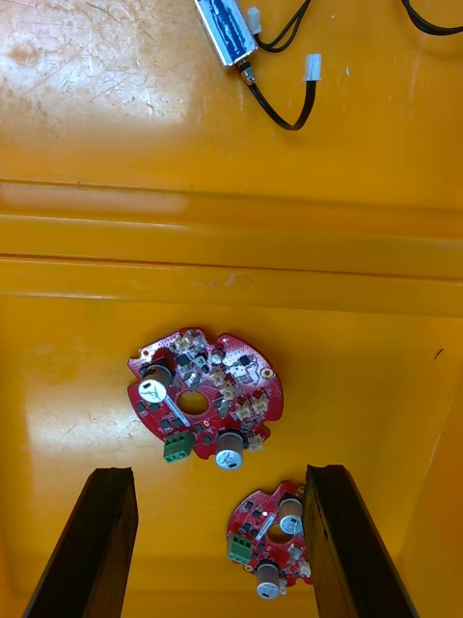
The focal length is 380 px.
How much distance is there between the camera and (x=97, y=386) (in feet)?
0.750

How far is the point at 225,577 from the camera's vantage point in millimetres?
294

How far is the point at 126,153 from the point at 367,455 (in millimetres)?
240

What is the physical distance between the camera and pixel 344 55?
17.3cm

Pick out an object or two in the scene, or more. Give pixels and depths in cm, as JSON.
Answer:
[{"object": "yellow bin", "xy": [76, 386], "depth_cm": 22.8}]

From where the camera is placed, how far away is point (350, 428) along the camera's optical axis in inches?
9.69

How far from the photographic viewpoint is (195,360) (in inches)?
8.35

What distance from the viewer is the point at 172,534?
0.903ft

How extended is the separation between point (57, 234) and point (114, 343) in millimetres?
98

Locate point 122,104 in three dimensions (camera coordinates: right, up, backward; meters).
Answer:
(-0.047, 0.092, -0.177)

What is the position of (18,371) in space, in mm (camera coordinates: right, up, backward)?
(-121, -43, -224)

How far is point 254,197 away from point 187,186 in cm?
3.4

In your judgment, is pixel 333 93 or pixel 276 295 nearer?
pixel 276 295

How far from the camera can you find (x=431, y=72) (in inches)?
6.95

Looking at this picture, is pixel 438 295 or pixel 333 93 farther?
pixel 333 93

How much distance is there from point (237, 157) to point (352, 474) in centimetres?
22.1

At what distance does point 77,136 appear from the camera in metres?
0.181

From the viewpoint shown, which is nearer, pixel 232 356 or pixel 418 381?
pixel 232 356
